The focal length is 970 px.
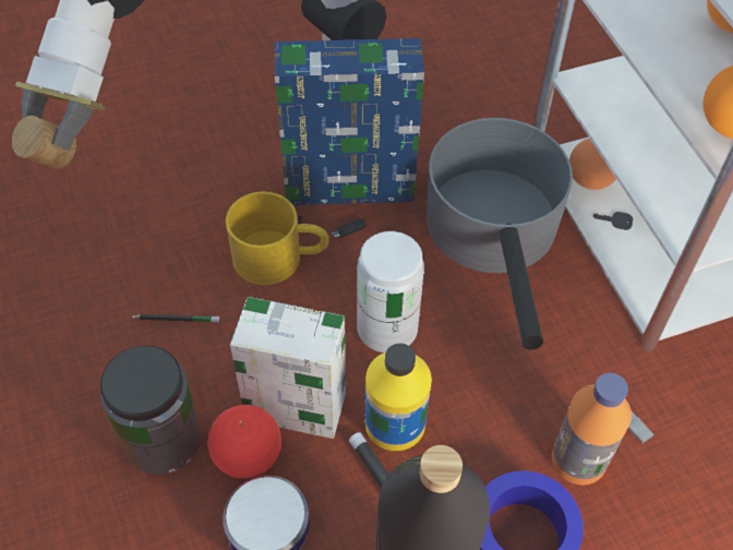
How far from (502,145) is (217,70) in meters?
0.428

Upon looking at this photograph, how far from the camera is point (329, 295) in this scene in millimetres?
1151

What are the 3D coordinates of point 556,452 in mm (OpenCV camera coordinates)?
(199, 185, 1008)

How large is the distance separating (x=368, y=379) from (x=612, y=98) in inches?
18.14

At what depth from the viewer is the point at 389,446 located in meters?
1.030

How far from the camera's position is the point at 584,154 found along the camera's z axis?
1.198 metres

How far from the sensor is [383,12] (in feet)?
4.029

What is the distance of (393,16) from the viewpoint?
1437 mm

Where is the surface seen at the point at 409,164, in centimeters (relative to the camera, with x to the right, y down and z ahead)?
(5.2, -13.5, 117.4)

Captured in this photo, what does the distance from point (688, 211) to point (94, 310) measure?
0.684 m

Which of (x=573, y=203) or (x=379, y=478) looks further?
(x=573, y=203)

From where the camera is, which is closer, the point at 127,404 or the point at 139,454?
the point at 127,404

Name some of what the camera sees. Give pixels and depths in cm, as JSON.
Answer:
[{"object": "plug", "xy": [349, 228], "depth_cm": 119.8}, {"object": "pot", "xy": [502, 192], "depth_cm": 123.9}, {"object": "box", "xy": [349, 119], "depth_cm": 110.6}, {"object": "ball", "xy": [590, 167], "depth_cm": 119.4}]

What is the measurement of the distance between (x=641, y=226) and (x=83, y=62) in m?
0.691

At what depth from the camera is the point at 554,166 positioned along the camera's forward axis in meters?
1.187

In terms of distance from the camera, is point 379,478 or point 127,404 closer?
point 127,404

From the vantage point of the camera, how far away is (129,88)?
134.5 centimetres

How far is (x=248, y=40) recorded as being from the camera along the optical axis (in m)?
1.403
